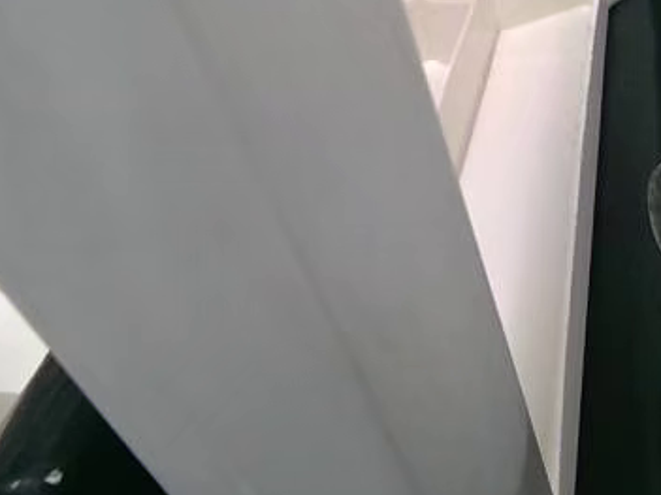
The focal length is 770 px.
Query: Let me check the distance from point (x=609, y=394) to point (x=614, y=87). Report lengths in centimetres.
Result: Straight line: 18.4 cm.
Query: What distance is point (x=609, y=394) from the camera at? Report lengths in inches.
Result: 8.4 in.
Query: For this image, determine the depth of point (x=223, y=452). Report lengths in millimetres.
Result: The camera is 69 mm from point (x=223, y=452).
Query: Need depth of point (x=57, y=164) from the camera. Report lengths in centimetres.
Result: 6.6 cm.
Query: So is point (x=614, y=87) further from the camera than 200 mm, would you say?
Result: yes
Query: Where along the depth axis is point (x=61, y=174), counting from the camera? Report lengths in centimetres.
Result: 6.6 cm.
